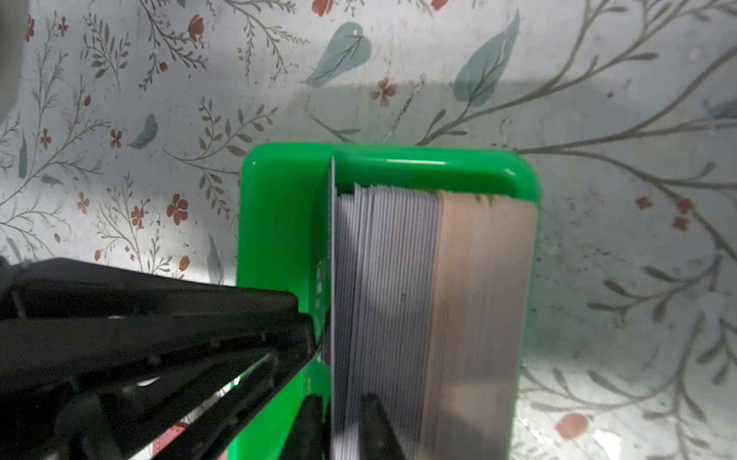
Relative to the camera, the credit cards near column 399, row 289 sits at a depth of 9.7 cm.
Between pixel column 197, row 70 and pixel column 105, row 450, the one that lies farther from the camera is pixel column 197, row 70.
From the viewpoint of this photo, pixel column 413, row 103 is 13.7 cm away.
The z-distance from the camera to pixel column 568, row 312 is 12.5 cm.
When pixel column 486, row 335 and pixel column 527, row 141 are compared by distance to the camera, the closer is pixel column 486, row 335.
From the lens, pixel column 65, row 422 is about 6.7 cm away.
